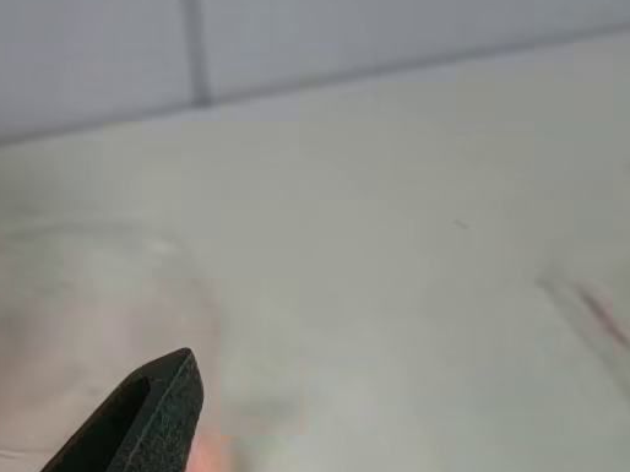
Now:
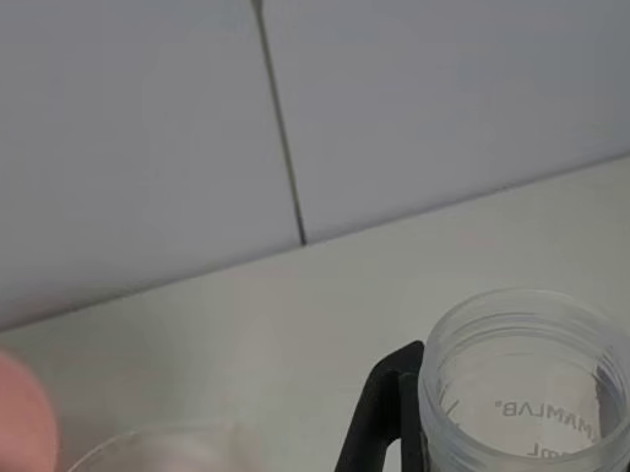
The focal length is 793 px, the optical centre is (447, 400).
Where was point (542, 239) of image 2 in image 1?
[460, 110]
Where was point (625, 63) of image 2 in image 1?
out of view
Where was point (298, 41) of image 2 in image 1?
out of view
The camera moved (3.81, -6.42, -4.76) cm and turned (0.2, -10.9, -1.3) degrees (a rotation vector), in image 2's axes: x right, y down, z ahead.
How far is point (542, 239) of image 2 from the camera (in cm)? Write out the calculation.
Same point in image 1: (460, 110)
Lens distortion: small
With the camera's turn undone = (460, 110) rotated by (-0.2, 10.9, 1.3) degrees = (620, 109)
Shift in y = 109 − 239 = -130 px
Pixels from centre = 109 − 400 = -291 px
Depth = (focal length × move down − pixels from centre × move ahead) ÷ shift = (793 × (-6.42) − (-291) × (-4.76)) ÷ (-130) = (-5091.06 − 1385.16) ÷ (-130) = -6476.22 ÷ (-130) = 49.8 cm
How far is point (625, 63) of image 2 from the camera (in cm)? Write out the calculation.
Same point in image 1: out of view, so can't triangulate
Estimated depth ≈ 48.0 cm
